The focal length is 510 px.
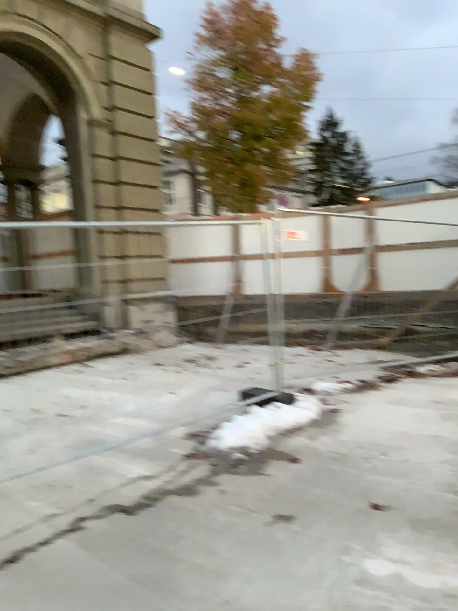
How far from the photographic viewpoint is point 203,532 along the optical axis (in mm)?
2920

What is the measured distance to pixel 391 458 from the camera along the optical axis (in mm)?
3727

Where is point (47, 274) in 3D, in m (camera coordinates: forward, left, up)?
(3.84, 1.37, 0.18)

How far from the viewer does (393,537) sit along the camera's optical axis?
2705mm

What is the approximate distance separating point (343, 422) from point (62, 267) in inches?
109

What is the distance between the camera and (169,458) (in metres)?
4.09

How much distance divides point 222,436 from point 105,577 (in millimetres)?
1856

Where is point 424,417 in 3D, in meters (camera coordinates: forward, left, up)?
(4.53, -1.76, -1.06)

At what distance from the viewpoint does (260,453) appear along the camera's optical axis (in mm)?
4031

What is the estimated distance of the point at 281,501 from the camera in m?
3.22

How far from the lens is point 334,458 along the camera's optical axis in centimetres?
382

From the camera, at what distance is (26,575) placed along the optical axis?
2.64 m

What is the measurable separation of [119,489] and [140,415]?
3.90ft

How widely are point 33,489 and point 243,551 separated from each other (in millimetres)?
1819

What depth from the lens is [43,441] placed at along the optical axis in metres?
4.54

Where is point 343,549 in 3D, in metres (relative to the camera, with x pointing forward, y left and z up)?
(2.63, -0.60, -1.30)
